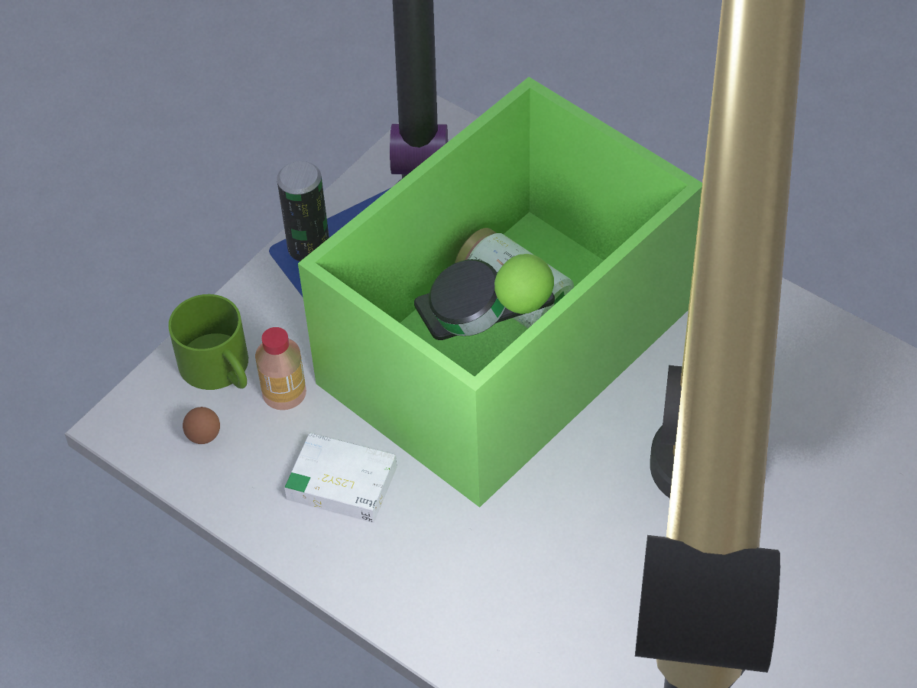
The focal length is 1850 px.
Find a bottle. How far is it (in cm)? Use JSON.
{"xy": [280, 370], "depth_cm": 210.3}
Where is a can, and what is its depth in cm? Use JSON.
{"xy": [466, 298], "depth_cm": 206.6}
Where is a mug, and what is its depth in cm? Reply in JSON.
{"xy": [209, 342], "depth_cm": 222.0}
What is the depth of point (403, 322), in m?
2.232
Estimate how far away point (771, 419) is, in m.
2.134
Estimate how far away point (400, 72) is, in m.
2.156
